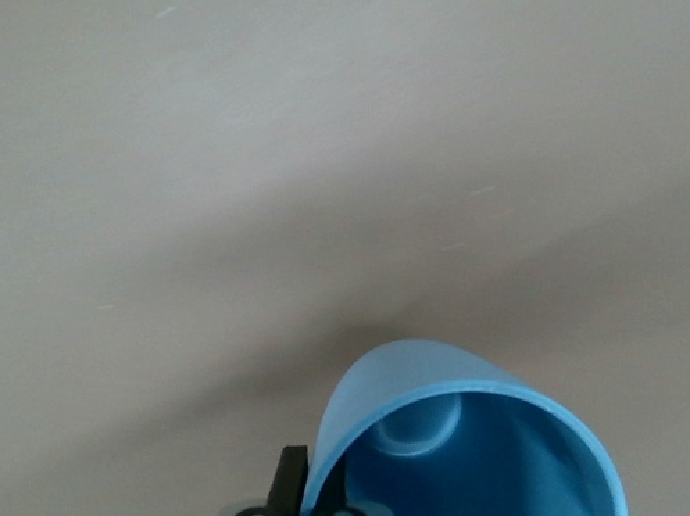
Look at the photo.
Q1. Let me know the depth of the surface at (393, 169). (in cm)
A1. In camera coordinates, the surface at (393, 169) has a depth of 25.1 cm.

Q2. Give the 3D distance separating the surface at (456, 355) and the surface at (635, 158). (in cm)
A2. The surface at (635, 158) lies at a distance from the surface at (456, 355) of about 13.6 cm.

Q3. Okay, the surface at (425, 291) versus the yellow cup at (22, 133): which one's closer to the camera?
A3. I can't answer that: there isn't a yellow cup in the photo.

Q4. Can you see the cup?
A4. yes

